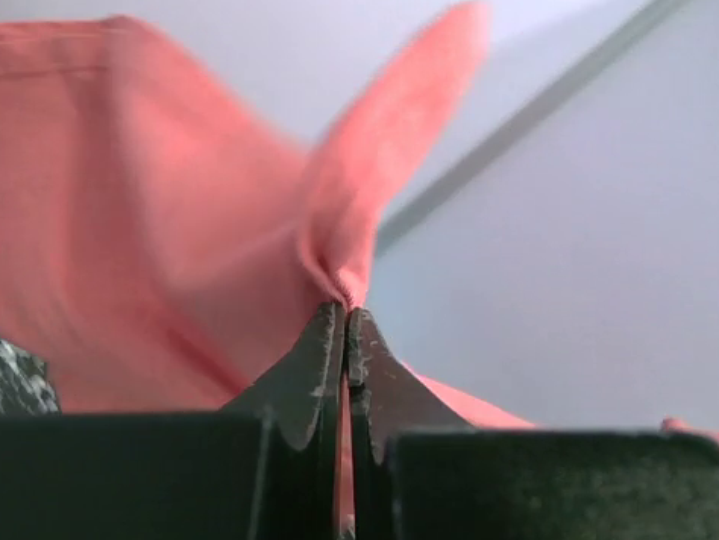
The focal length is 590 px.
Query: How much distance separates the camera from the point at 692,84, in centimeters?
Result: 90.7 cm.
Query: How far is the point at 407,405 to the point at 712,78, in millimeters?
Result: Somewhere around 1020 mm.
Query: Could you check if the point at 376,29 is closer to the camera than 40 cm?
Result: No
